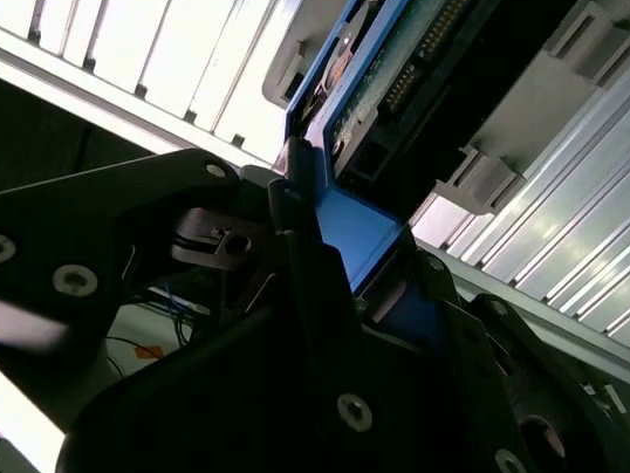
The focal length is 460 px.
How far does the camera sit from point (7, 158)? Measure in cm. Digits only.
125.6
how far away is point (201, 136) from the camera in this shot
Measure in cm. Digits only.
35.5
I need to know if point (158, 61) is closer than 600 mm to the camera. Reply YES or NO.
YES
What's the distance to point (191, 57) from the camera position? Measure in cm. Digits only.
32.4
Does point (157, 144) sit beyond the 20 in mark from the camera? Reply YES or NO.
NO
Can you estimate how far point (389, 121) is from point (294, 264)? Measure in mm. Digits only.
62
